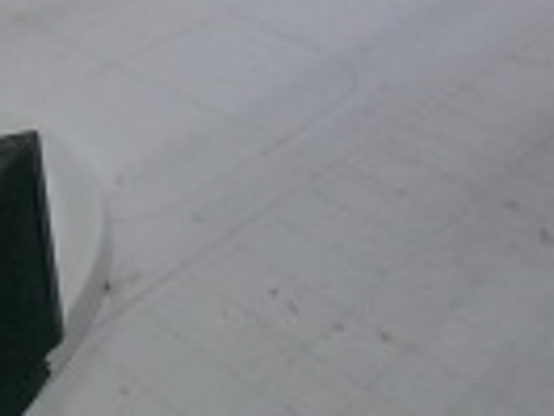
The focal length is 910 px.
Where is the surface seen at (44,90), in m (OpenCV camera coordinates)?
(-0.098, -0.051, 0.401)

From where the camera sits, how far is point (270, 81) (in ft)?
1.317

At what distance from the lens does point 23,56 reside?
425 millimetres

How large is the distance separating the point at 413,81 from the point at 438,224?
101mm

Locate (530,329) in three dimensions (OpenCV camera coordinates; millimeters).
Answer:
(78, 37, 276)

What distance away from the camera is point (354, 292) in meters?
0.292

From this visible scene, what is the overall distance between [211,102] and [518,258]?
15.2 cm

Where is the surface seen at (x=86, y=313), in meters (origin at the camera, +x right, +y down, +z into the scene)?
(-0.055, 0.030, 0.284)

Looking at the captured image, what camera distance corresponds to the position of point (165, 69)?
0.413m

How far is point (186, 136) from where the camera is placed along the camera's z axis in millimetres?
368

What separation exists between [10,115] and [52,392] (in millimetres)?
143

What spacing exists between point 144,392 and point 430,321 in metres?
0.086

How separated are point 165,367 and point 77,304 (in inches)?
1.31

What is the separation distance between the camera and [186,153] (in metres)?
0.359

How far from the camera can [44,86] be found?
1.324ft

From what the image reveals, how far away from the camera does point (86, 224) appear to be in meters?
0.309

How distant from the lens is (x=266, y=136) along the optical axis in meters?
0.366
